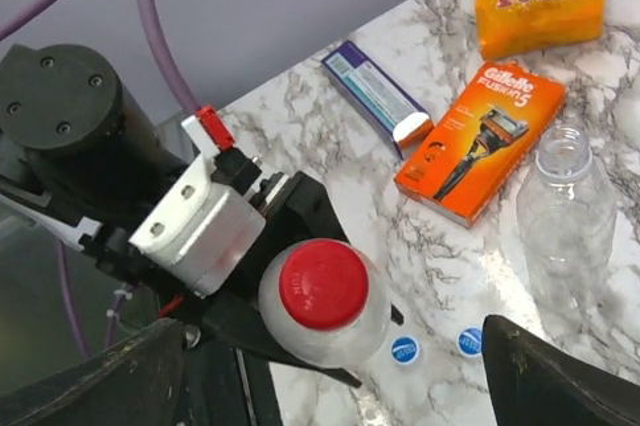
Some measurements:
Input: I'm curious, is the red cap at (324,281) wider than 60 mm? Answer in JSON.
Output: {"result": false}
Input: Tell me: is the red cap at (324,281) closer to or farther from the camera than the bottle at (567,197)? Answer in JSON.
Output: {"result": "closer"}
Input: The red cap at (324,281) doesn't move. Which way, right or left, does the bottle need to travel in the image to reach it? Answer in JSON.
Output: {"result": "left"}
Input: To bring the red cap at (324,281) over to the bottle, does the robot need to move it down or up in the image? Answer in JSON.
Output: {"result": "up"}
